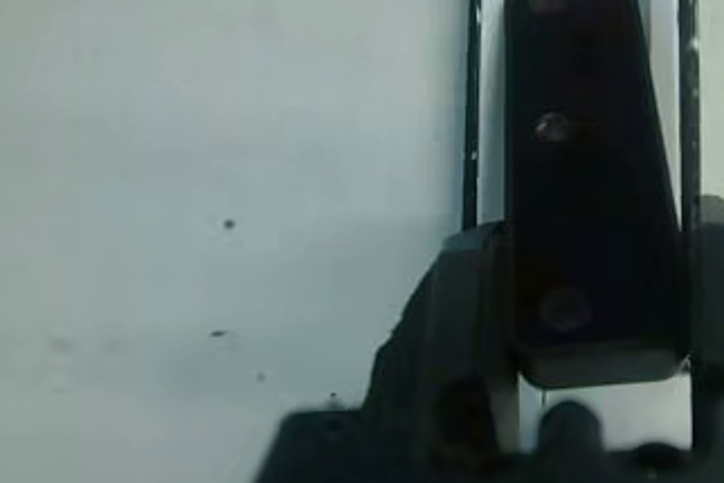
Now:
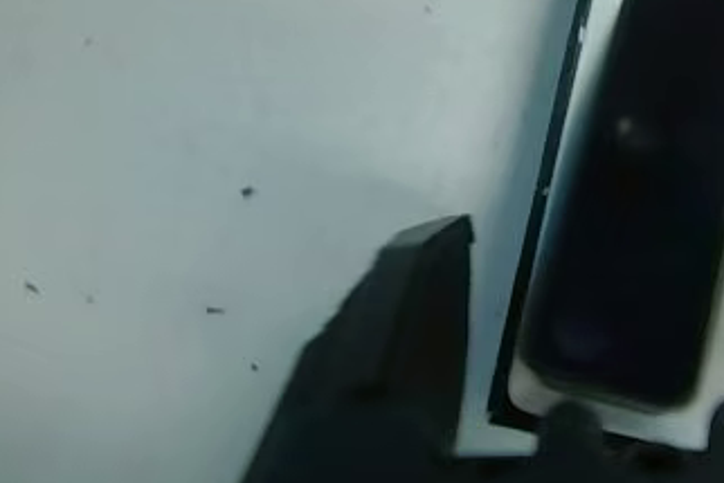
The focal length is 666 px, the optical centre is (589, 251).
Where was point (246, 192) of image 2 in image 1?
[226, 224]
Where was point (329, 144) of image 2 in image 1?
[288, 168]
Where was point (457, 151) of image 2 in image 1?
[399, 150]
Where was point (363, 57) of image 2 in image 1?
[304, 88]
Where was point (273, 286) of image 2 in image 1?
[260, 300]
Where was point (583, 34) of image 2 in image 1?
[477, 18]
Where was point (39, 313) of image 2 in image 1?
[67, 363]
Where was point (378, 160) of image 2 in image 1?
[332, 172]
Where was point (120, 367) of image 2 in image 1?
[141, 396]
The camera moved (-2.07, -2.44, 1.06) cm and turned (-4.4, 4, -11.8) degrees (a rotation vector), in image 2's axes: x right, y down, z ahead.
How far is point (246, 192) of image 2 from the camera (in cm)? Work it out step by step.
Same point in image 1: (226, 224)
Lens distortion: small
With the camera's turn undone = (226, 224) rotated by (4.4, -4, 11.8) degrees = (179, 88)
Parallax in y = 88 - 192 = -104 px
Pixels from centre = 88 - 251 = -163 px
Depth = (focal length * move down - pixels from centre * move ahead) / parallax = (666 * (-2.44) - (-163) * 1.06) / (-104) = (-1625.04 - (-172.78)) / (-104) = -1452.26 / (-104) = 14.0 cm
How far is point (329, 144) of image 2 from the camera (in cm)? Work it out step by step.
Same point in image 1: (288, 168)
Lens distortion: small
With the camera's turn undone = (288, 168) rotated by (4.4, -4, 11.8) degrees = (255, 44)
Parallax in y = 44 - 144 = -100 px
Pixels from centre = 44 - 251 = -207 px
Depth = (focal length * move down - pixels from centre * move ahead) / parallax = (666 * (-2.44) - (-207) * 1.06) / (-100) = (-1625.04 - (-219.42)) / (-100) = -1405.62 / (-100) = 14.1 cm
